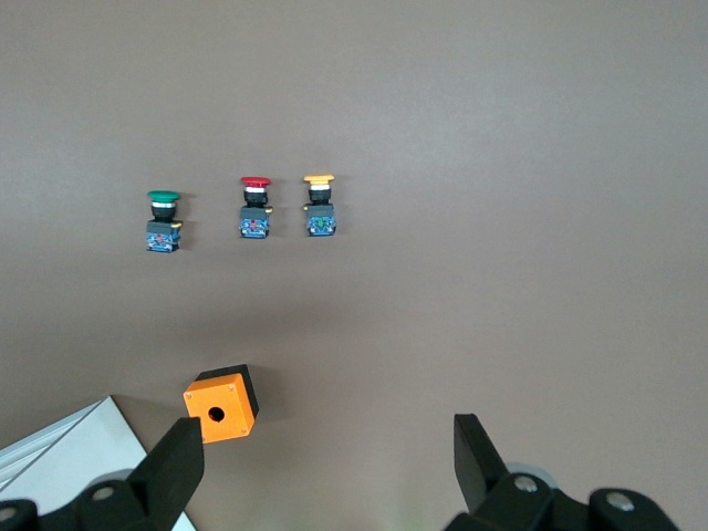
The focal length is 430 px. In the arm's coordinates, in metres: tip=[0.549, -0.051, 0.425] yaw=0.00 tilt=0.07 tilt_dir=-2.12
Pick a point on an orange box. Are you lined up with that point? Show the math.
Orange box: pixel (219, 397)
Where the gripper would land: (357, 256)
Error right in the picture ≈ -0.181 m
Error up in the picture ≈ -0.176 m
Picture right, in the arm's axes = (cos(yaw), sin(yaw)) = (cos(0.00), sin(0.00)) = (1.000, 0.000)
Picture up, in the arm's axes = (-sin(yaw), cos(yaw)) = (0.000, 1.000)
Move = error right × picture right + error up × picture up = -0.181 × (1.000, 0.000) + (-0.176) × (0.000, 1.000) = (-0.181, -0.176) m
Target = tip + move = (0.549, -0.051) + (-0.181, -0.176) = (0.368, -0.227) m
Length of the move = √((-0.181)² + (-0.176)²) = 0.252 m
Lined up (within 0.02 m)? 0.252 ≥ 0.02, so no
